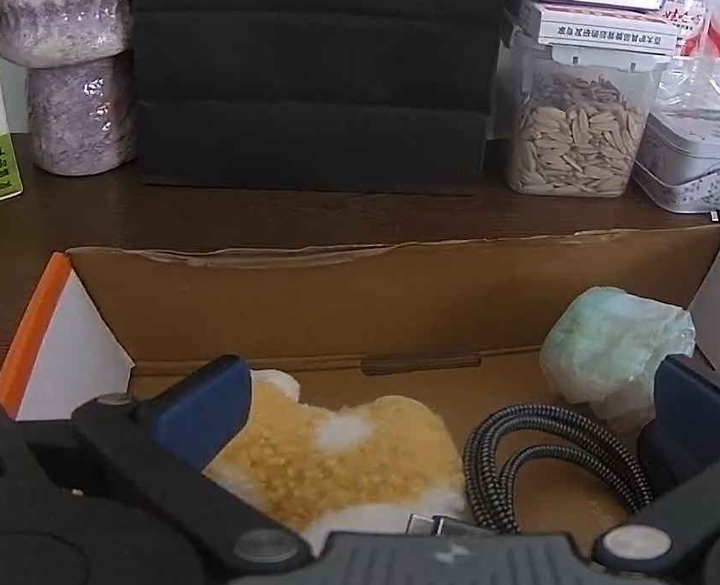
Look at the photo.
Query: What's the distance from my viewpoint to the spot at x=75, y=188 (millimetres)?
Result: 444 mm
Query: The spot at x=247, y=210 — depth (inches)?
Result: 17.0 in
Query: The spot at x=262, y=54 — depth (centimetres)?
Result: 40.1 cm
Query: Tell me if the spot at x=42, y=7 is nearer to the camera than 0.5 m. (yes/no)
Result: yes
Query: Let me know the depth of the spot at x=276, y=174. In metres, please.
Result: 0.448 m
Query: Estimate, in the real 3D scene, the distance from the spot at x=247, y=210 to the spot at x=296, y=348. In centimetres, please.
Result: 16.6 cm
